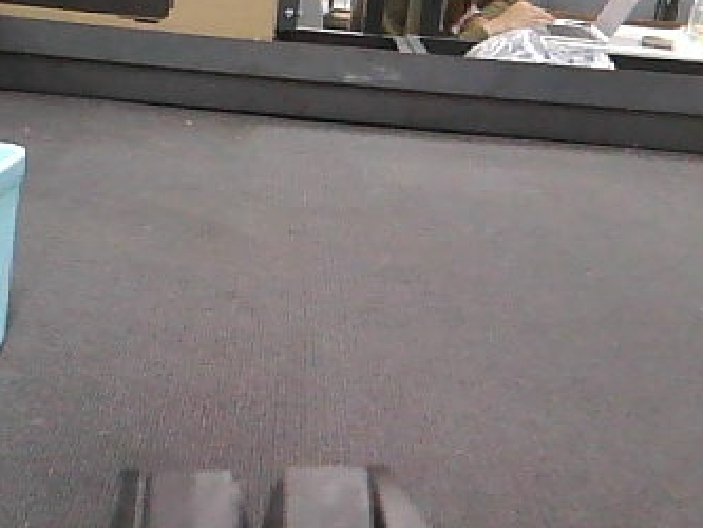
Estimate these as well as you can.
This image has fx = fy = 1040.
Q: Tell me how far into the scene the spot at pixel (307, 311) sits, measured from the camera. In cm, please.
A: ~62.1 cm
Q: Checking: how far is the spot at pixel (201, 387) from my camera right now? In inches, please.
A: ~20.2 in
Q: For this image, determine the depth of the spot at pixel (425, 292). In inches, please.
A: ~26.5 in
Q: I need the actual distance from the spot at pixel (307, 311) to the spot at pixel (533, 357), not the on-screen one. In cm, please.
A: ~13.2 cm
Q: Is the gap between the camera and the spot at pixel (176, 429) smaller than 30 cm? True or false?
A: false
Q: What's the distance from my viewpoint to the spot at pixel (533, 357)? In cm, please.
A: ~59.8 cm
